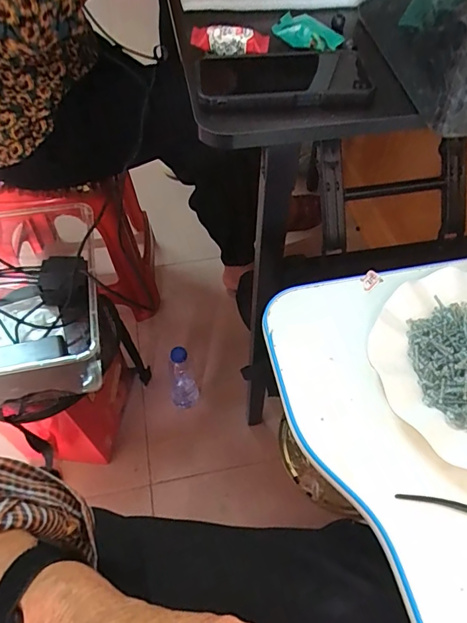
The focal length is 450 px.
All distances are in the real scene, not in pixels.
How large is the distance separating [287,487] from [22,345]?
0.60 meters

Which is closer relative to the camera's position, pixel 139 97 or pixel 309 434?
pixel 309 434

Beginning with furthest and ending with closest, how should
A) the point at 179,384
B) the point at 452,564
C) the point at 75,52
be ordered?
1. the point at 179,384
2. the point at 75,52
3. the point at 452,564

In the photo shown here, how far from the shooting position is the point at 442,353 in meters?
0.35

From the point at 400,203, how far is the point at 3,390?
1104 mm

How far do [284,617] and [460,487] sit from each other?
0.641 feet

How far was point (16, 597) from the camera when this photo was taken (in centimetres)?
23.4

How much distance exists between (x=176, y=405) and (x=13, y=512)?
0.76 meters

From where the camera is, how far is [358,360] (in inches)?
14.77

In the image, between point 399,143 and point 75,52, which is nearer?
point 75,52

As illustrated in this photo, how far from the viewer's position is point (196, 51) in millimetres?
451

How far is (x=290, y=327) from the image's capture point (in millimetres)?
398

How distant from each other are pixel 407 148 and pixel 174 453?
1022mm

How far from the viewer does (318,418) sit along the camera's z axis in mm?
347

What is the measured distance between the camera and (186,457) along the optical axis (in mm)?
989

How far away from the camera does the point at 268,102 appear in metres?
0.41

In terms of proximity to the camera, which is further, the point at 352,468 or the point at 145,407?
the point at 145,407

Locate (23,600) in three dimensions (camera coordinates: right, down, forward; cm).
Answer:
(-10.9, 15.0, 23.2)

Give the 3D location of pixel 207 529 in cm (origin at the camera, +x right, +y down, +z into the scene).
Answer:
(-2.6, 21.7, 44.3)

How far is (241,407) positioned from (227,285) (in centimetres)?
36.1

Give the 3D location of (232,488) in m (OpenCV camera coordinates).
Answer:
(-0.002, 0.380, 0.956)

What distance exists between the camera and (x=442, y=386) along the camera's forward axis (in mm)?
342

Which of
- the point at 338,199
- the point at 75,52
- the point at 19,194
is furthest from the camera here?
the point at 19,194
